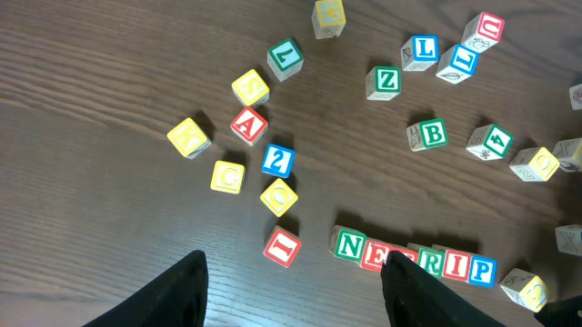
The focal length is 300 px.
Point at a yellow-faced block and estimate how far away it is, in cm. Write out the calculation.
Location: (279, 198)
Edges: (268, 187), (289, 207)
Span in the image = √((289 − 268)² + (207 − 187)²) = 29 px
Actual span ≈ 3.0 cm
Distance from the camera = focal length × actual span ÷ span in the image = 300 × 3.0 ÷ 29 = 31.0 cm
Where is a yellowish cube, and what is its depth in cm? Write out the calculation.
Location: (188, 139)
Edges: (178, 125), (200, 152)
Span in the image = √((200 − 178)² + (152 − 125)²) = 35 px
Actual span ≈ 3.5 cm
Distance from the camera = focal length × actual span ÷ span in the image = 300 × 3.5 ÷ 35 = 30.0 cm
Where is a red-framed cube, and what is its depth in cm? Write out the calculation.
Location: (249, 125)
Edges: (237, 115), (260, 135)
Span in the image = √((260 − 237)² + (135 − 115)²) = 30 px
Actual span ≈ 3.2 cm
Distance from the camera = focal length × actual span ÷ span in the image = 300 × 3.2 ÷ 30 = 32.0 cm
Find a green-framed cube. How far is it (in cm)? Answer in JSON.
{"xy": [284, 54], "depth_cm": 31.9}
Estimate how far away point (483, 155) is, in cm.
35.5
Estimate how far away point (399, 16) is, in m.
0.368
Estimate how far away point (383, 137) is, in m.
0.354
